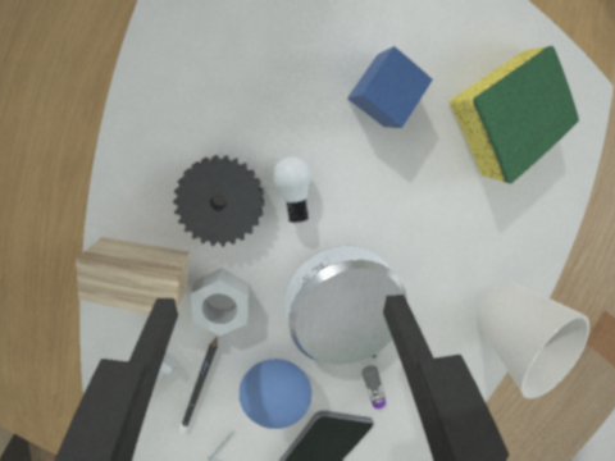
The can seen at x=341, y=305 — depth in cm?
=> Approx. 21.2 cm
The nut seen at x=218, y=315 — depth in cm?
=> Approx. 22.8 cm
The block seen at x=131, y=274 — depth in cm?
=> Approx. 17.5 cm
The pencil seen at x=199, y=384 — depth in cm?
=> Approx. 24.8 cm
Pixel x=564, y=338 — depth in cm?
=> Approx. 23.1 cm
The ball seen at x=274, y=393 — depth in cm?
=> Approx. 21.1 cm
